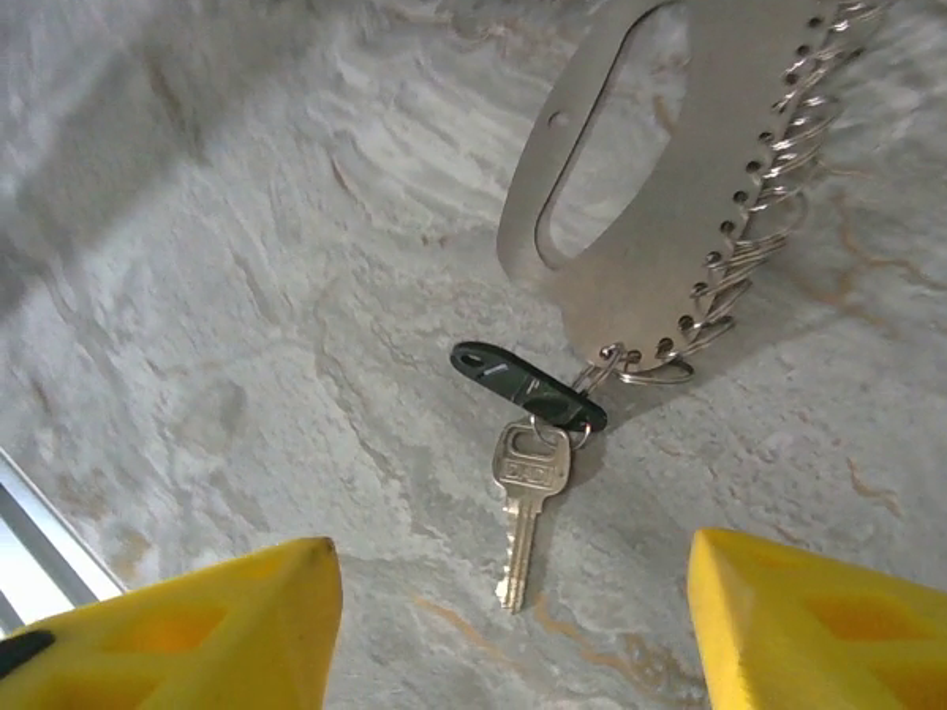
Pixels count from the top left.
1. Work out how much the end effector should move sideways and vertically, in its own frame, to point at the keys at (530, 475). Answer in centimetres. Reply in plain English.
The alignment correction needed for the keys at (530, 475) in the gripper's frame is 0.6 centimetres right and 4.3 centimetres down.
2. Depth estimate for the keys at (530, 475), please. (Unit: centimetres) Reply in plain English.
The depth at the keys at (530, 475) is 18.1 centimetres.
